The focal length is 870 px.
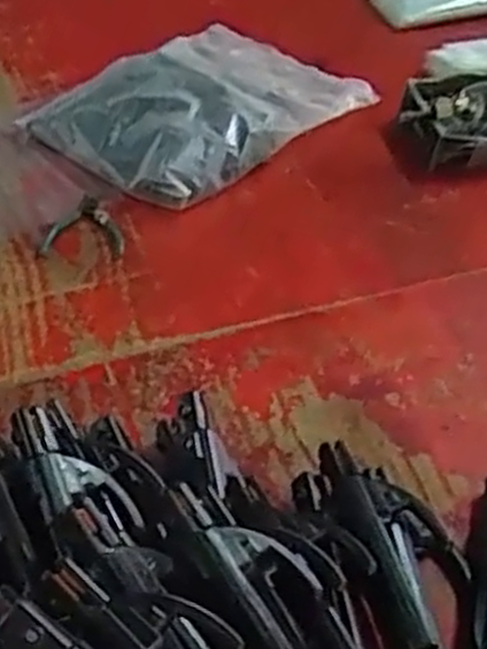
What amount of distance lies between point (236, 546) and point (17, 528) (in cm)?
16.2

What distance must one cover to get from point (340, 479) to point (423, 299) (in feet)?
0.961

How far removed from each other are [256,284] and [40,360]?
0.838 feet

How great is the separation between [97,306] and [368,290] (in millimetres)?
291

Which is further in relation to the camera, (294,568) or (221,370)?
(221,370)

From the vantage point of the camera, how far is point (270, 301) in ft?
3.144

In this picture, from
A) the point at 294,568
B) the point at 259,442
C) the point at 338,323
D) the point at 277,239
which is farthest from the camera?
the point at 277,239

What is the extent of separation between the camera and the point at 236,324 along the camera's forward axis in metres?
0.928

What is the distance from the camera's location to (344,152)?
113.1cm

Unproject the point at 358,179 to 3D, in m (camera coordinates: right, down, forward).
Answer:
(0.134, -0.166, 1.102)

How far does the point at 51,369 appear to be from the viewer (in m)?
0.874

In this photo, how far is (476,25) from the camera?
52.32 inches

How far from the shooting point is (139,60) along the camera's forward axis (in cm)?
118.6

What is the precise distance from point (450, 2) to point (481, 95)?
29.3 centimetres

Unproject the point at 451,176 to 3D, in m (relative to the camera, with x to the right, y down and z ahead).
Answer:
(0.243, -0.168, 1.105)

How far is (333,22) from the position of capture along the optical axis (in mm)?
1520

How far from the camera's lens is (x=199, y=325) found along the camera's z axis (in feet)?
3.023

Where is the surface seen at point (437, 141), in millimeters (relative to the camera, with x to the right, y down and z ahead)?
(226, -210, 1116)

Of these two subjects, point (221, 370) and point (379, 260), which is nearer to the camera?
point (221, 370)

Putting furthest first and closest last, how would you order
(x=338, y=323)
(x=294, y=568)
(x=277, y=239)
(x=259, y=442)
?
1. (x=277, y=239)
2. (x=338, y=323)
3. (x=259, y=442)
4. (x=294, y=568)

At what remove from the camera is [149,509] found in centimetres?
65.4

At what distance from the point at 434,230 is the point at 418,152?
0.416 feet
